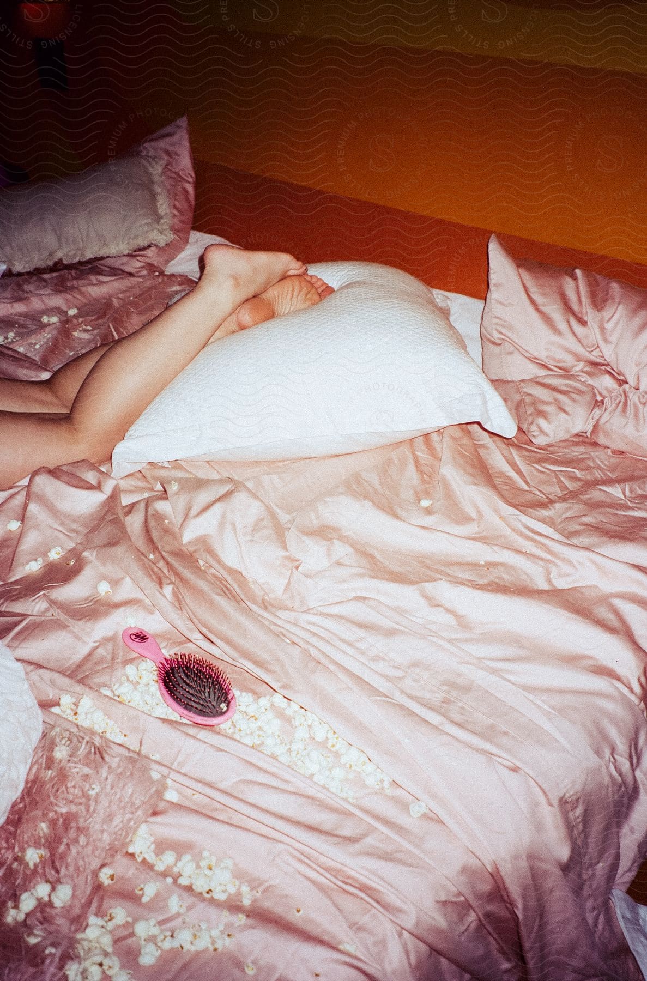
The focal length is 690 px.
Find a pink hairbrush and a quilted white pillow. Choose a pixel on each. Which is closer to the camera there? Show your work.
Pink hairbrush: pixel (187, 681), depth ≈ 95.0 cm
Quilted white pillow: pixel (321, 380), depth ≈ 118.1 cm
Compare the depths: 95.0 < 118.1
Closer to the camera: pink hairbrush
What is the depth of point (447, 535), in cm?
113.7
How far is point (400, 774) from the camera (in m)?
0.867
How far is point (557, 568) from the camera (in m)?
1.100
